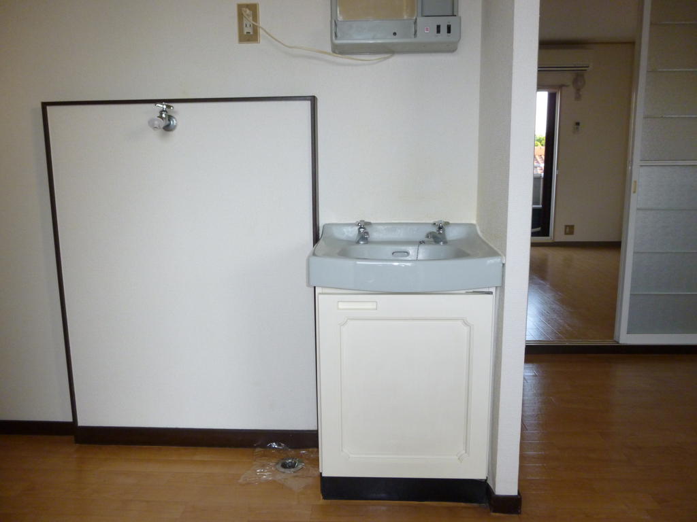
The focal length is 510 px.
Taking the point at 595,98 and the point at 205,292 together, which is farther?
the point at 595,98

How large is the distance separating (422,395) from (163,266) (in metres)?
1.14

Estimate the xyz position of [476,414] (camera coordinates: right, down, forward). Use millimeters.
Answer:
(427, 513, 1714)

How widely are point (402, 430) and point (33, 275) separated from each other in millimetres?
1669

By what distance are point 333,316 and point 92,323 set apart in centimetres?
111

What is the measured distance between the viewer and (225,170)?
2.01m

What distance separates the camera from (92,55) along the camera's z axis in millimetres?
2062

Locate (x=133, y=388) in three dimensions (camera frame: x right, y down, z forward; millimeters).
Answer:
(-904, 536, 2160)

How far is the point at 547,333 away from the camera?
3555 mm

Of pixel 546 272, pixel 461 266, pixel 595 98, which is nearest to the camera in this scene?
pixel 461 266

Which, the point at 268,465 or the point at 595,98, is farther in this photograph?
the point at 595,98

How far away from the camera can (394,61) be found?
2.04m

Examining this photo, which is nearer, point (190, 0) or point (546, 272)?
point (190, 0)

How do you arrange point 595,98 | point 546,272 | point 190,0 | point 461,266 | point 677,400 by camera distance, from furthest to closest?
point 595,98, point 546,272, point 677,400, point 190,0, point 461,266

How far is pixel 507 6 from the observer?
1.58 meters

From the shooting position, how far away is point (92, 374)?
85.0 inches

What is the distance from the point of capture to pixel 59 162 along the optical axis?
6.68 ft

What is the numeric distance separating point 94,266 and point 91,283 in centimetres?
8

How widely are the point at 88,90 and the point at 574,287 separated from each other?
4447mm

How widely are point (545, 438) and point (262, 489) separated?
1226mm

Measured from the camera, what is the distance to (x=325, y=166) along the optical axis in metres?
2.11

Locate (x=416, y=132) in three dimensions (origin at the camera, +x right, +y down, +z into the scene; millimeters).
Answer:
(274, -519, 2080)

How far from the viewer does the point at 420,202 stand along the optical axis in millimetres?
2121
